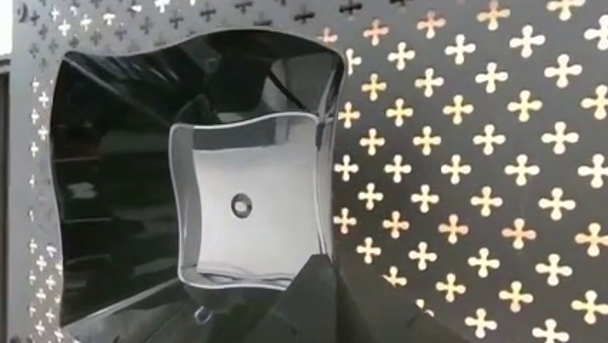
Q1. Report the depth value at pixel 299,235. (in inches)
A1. 6

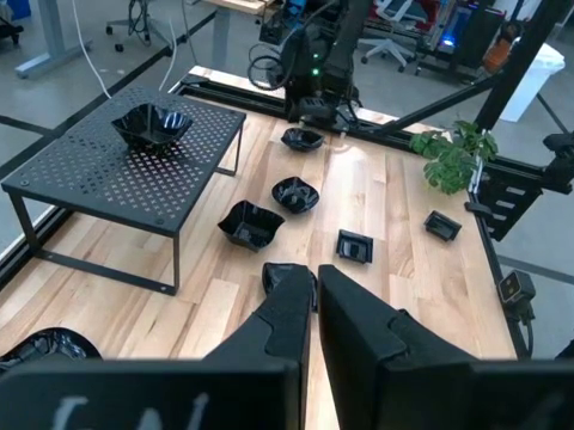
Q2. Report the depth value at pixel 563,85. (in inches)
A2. 163

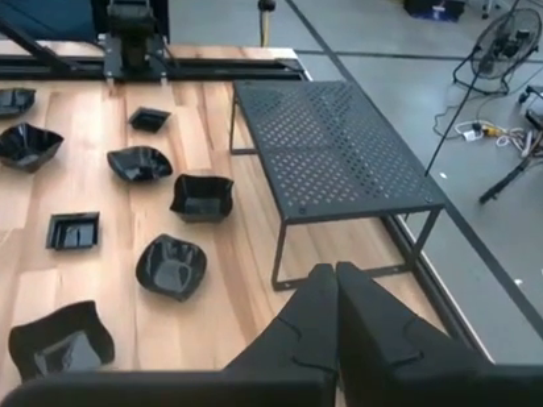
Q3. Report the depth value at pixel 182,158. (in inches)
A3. 30

